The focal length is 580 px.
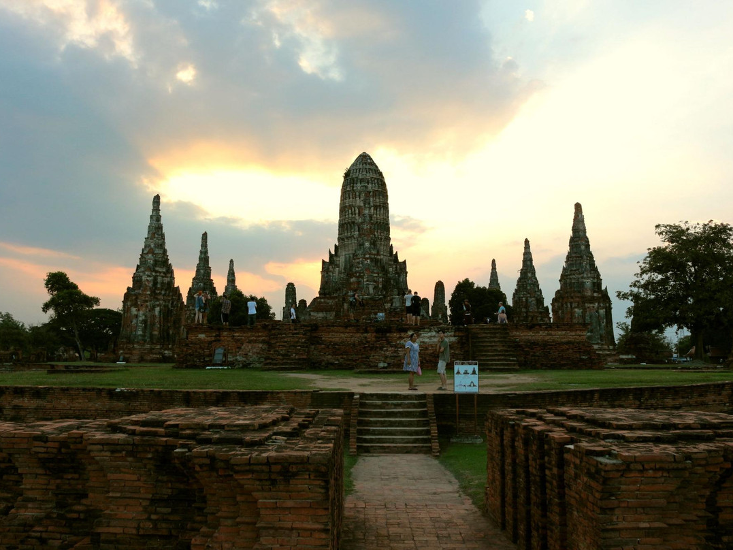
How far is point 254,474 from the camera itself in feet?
12.7

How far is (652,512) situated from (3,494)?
534cm

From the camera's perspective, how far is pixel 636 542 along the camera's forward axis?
371cm

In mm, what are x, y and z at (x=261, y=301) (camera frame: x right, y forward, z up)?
(-11838, 65243, -3048)

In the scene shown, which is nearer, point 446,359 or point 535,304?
point 446,359

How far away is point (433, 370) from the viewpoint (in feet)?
62.1

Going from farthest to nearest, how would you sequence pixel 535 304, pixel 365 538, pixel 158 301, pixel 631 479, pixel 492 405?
pixel 535 304 > pixel 158 301 > pixel 492 405 > pixel 365 538 > pixel 631 479

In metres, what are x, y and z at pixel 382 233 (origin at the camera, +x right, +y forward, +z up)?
(1.70, 60.00, 4.34)

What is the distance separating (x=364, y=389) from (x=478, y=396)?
2612 millimetres

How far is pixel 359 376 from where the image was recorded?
16.3 meters

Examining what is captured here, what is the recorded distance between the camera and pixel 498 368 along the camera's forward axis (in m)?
18.4

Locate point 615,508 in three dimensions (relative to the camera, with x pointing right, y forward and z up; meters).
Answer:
(1.61, 3.73, -1.50)

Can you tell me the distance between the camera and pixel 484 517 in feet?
21.1

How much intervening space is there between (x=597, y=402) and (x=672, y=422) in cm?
655

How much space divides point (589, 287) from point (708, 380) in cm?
1814

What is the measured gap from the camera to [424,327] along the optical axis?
2011cm

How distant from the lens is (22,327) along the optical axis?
57.4 m

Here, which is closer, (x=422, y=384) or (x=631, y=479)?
(x=631, y=479)

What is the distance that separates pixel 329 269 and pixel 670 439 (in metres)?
57.3

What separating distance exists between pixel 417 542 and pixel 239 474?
2.39 m

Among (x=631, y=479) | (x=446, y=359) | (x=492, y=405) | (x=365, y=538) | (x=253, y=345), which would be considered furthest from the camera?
(x=253, y=345)

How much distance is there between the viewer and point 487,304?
57.6m

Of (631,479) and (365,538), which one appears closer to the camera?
(631,479)
